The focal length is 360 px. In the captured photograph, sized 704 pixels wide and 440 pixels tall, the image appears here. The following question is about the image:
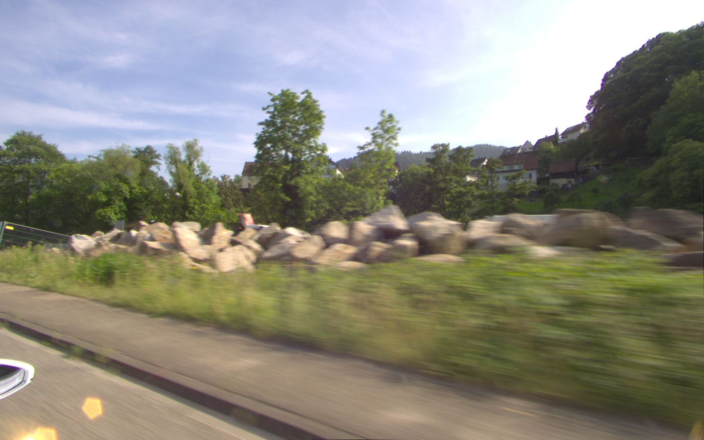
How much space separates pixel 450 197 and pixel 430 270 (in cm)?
6209

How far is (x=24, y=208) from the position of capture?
127 feet

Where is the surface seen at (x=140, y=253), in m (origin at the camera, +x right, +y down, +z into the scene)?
(-7.07, 0.84, 12.03)

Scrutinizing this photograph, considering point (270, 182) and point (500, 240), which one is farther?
point (270, 182)

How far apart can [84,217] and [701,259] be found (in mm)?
49563

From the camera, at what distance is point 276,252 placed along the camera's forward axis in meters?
10.0

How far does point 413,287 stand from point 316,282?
166cm

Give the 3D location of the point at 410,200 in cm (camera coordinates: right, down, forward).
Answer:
(1161, -496, 7197)

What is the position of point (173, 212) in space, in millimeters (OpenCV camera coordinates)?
(-19642, -1505, 39613)

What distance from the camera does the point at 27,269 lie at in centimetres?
1100

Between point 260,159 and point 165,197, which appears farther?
point 165,197

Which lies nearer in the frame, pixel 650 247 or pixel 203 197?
pixel 650 247

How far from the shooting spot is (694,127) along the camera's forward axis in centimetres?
5936

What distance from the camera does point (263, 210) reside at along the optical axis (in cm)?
3438

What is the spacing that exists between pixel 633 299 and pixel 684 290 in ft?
1.36

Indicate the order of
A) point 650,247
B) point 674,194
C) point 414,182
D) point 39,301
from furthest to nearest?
point 414,182
point 674,194
point 39,301
point 650,247

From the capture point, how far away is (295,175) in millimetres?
31467

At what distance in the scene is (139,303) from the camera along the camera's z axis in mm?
6301

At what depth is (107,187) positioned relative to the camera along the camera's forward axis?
3353 centimetres

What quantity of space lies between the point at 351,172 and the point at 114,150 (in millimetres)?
22899

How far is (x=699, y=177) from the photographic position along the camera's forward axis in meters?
48.5

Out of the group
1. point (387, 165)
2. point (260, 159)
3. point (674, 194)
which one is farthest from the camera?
point (674, 194)

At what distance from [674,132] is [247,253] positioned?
78.5 m
